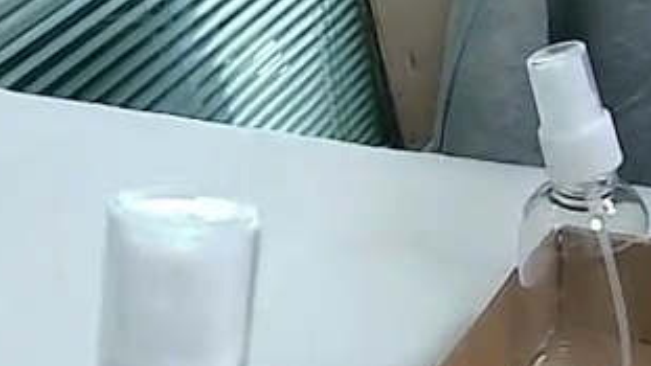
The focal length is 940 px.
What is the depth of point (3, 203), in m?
0.604
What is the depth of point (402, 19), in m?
1.424
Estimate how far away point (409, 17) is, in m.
1.422
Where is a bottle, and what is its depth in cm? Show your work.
Position in the image: (585, 216)
Edges: (520, 230), (647, 230)
Size in pixels = 647 - 520 = 127 px
Physical size ≈ 4.7 cm
Distance from the camera = focal length * physical size / size in pixels = 940 * 4.7 / 127 = 34.8 cm
